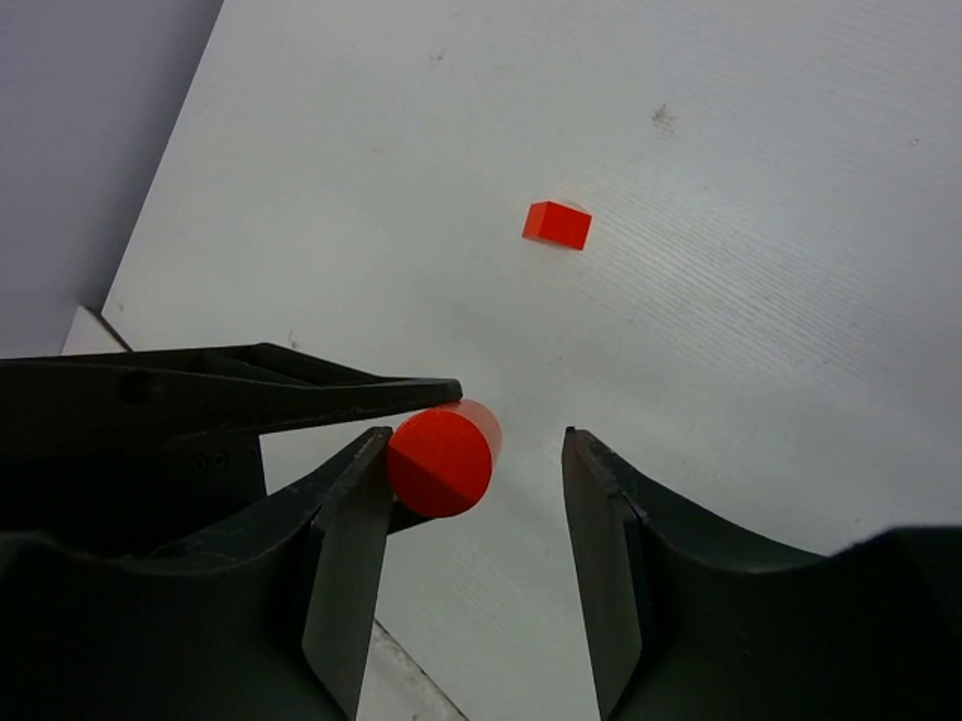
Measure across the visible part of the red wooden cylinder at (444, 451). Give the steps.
Physical span ≈ 2.4 cm
Edges: (432, 409), (462, 513)
Apparent span = √((462 − 432)² + (513 − 409)²) = 108 px
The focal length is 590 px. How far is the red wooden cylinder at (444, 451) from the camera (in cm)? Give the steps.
Distance from the camera = focal length × physical span / apparent span = 590 × 2.4 / 108 = 13.1 cm
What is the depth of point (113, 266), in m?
0.708
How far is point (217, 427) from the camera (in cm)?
14.6
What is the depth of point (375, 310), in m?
0.496
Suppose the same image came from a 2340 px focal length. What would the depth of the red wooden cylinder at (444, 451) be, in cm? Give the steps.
Distance from the camera = focal length × physical span / apparent span = 2340 × 2.4 / 108 = 52.0 cm
